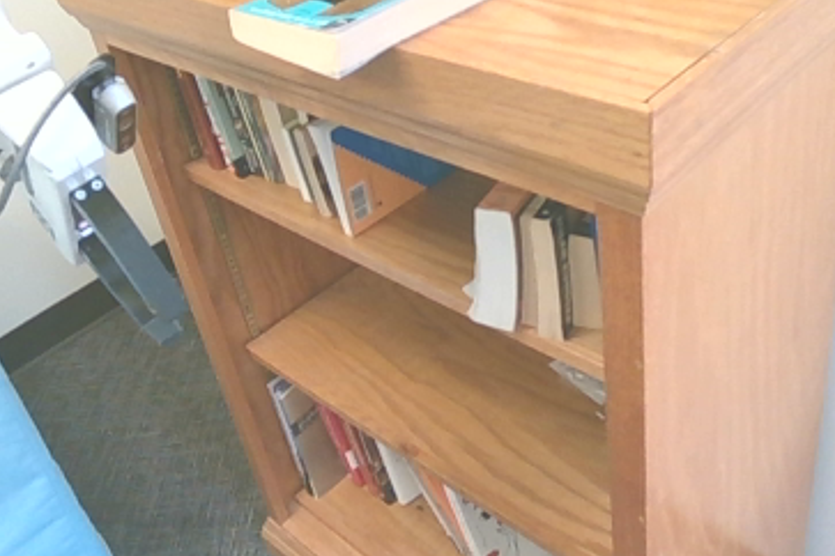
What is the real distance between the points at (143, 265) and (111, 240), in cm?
2.6
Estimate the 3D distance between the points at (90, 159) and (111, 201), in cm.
2.9
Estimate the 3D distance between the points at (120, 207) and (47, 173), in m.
0.049
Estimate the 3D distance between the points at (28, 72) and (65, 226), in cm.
12.0
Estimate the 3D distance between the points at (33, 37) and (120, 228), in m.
0.136
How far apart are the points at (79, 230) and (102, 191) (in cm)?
10.7
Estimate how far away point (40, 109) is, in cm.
54.9
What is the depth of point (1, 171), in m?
0.632
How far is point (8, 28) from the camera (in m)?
0.639
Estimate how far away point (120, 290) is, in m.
0.658
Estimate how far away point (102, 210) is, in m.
0.575
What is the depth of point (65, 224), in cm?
62.9
